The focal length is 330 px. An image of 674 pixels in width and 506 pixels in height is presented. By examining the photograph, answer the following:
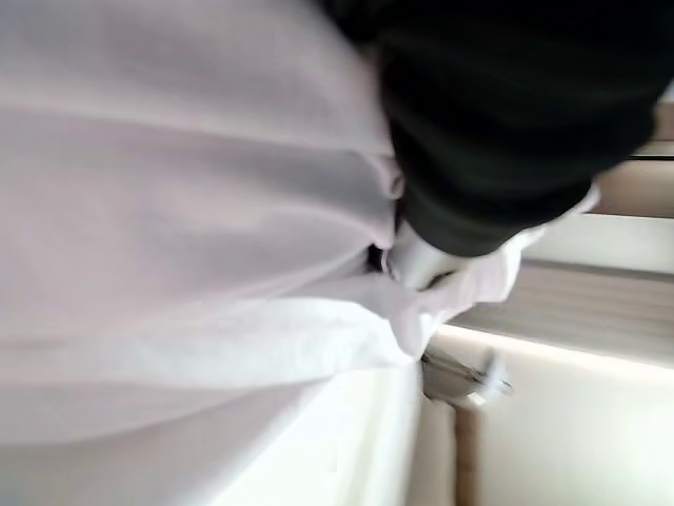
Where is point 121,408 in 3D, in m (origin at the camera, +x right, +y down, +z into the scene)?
(-0.067, 0.041, 0.098)

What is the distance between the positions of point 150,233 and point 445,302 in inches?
4.54

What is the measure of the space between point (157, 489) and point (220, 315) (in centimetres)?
5.9

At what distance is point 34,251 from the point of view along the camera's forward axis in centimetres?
7.2

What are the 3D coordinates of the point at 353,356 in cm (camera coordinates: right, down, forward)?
(0.4, 3.5, 13.4)

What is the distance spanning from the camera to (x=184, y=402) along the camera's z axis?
0.346 ft

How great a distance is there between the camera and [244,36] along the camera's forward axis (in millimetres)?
68

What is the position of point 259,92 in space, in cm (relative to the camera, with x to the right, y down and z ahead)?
(-2.0, -4.3, 7.8)

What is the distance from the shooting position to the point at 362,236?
104 millimetres

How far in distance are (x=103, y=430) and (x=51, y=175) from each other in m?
0.075

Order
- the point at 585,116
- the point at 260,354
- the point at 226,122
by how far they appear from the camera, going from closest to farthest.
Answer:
the point at 585,116, the point at 226,122, the point at 260,354

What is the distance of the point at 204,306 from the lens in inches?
3.81

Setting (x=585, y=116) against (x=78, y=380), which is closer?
(x=585, y=116)

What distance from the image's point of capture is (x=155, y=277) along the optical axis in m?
0.087

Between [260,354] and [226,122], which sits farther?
[260,354]

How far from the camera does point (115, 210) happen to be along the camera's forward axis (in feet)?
0.251

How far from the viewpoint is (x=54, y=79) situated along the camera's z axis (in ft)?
0.198

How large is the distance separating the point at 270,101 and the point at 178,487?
120 mm

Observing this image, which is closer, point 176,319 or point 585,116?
point 585,116

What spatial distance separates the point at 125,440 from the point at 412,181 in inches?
4.51

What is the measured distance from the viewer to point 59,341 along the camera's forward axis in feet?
0.269

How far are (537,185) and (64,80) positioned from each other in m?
0.093

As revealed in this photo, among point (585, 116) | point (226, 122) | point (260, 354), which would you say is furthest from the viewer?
point (260, 354)
